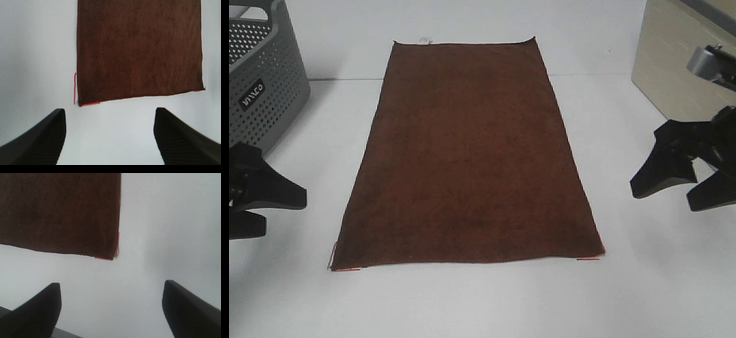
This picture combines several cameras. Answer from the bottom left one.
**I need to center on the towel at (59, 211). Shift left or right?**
left

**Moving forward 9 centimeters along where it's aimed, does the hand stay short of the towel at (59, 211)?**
yes

